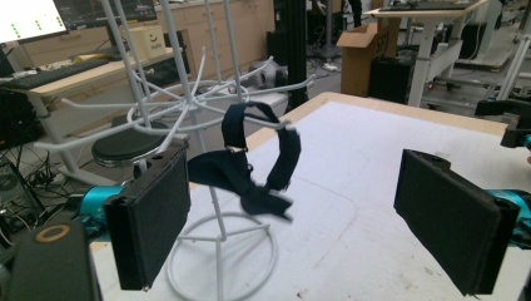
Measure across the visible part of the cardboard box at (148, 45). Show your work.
Physical span ≈ 15.0 cm
Endpoints: (146, 27), (150, 58)
Span in the image = √((150 − 146)² + (58 − 27)²) = 31 px
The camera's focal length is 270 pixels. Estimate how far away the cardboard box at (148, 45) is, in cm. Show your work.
Depth = focal length × physical span ÷ span in the image = 270 × 15.0 ÷ 31 = 130.6 cm
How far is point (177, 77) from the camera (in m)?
2.792
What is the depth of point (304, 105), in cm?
76.3
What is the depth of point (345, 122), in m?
0.617
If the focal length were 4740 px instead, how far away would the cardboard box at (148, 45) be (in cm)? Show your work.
Depth = focal length × physical span ÷ span in the image = 4740 × 15.0 ÷ 31 = 2293.5 cm
